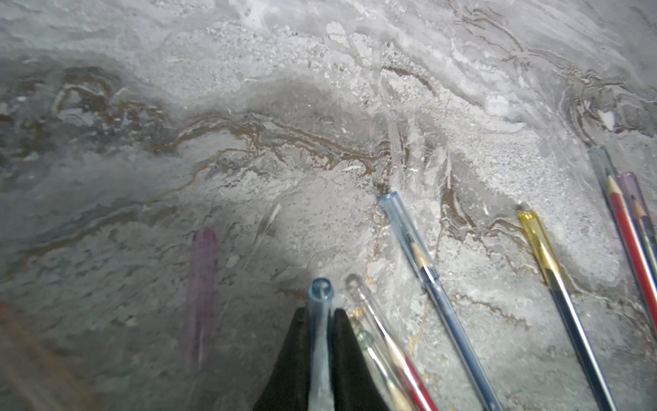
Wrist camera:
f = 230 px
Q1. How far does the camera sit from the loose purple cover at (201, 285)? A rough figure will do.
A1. approx. 9cm

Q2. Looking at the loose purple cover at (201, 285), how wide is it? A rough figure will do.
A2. approx. 1cm

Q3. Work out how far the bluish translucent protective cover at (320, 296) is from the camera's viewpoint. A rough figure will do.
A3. approx. 10cm

